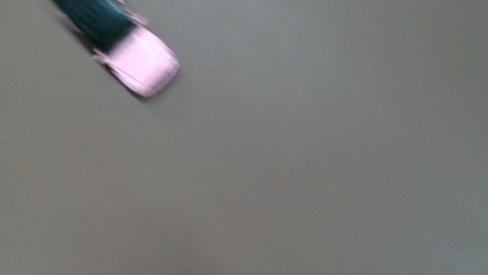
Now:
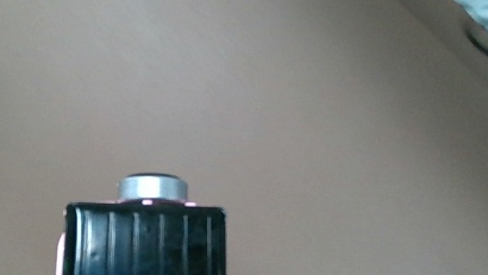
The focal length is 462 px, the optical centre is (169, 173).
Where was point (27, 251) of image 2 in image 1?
[191, 169]
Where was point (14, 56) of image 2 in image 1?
out of view
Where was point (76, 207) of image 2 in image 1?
moved
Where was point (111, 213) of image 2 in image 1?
moved
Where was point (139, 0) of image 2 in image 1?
out of view
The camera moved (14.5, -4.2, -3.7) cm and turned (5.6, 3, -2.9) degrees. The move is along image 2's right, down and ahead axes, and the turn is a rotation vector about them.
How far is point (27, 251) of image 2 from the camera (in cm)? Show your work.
Same point in image 1: (191, 169)
Lens distortion: small
Without the rotation = (191, 169) rotated by (-5.6, -3, 2.9) degrees = (166, 215)
Disparity in x = 166 - 27 = 139 px
Pixels from centre = 166 - 169 = -3 px
Depth = (focal length × move right - pixels from centre × move ahead) / disparity = (462 × 14.5 - (-3) × (-3.7)) / 139 = (6699 - 11.1) / 139 = 6687.9 / 139 = 48.1 cm
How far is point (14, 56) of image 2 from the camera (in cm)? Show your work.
Same point in image 1: out of view, so can't triangulate
Depth ≈ 48.6 cm
